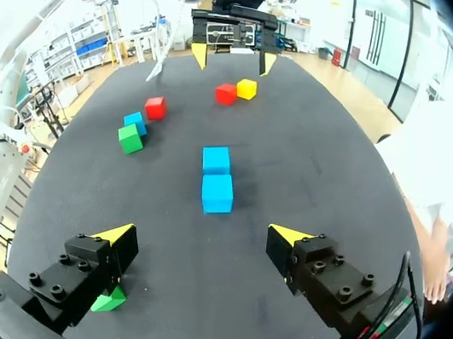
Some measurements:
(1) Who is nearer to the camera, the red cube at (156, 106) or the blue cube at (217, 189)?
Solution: the blue cube
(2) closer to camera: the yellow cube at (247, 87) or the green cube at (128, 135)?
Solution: the green cube
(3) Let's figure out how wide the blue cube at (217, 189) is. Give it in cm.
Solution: ~3.0 centimetres
